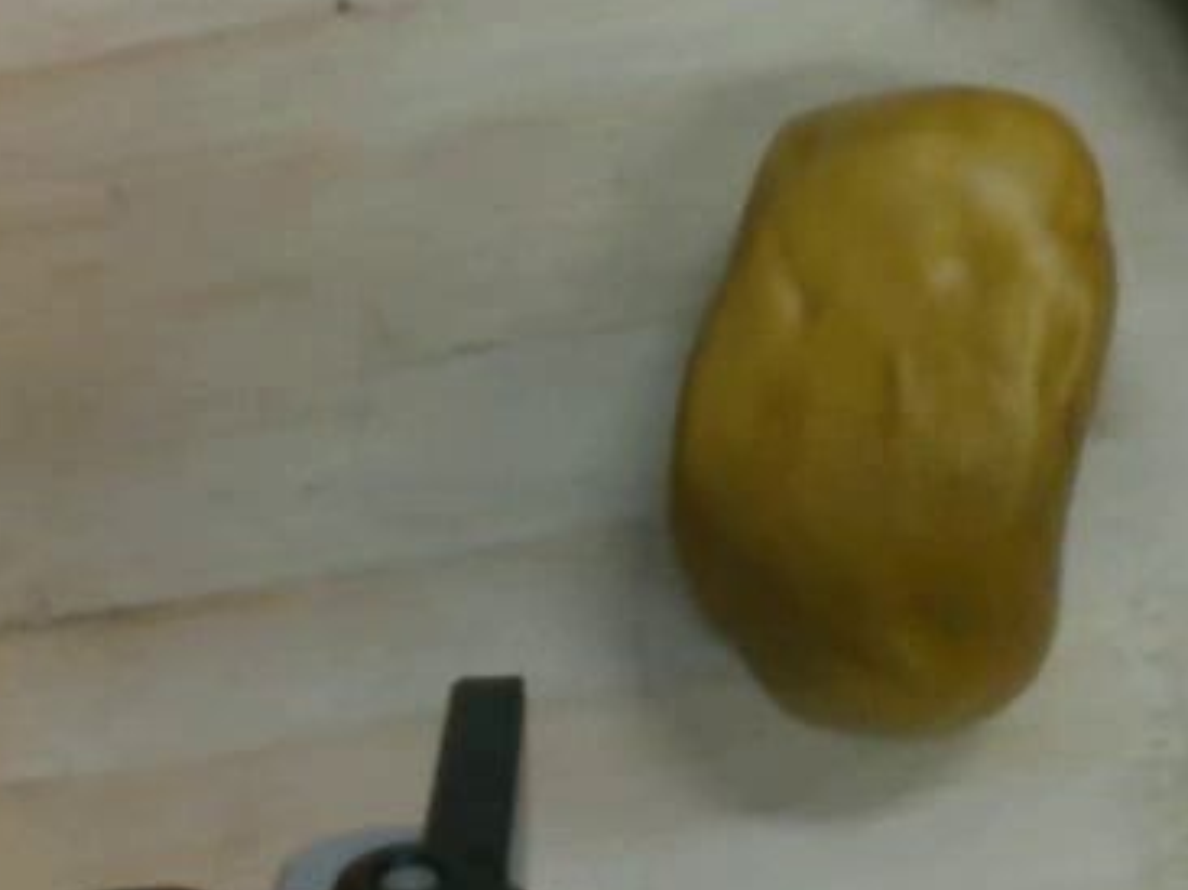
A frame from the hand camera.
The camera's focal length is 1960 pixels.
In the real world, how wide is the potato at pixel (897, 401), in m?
around 0.054 meters
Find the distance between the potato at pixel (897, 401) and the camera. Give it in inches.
around 10.0 inches
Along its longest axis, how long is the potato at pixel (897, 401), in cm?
around 9.0 centimeters
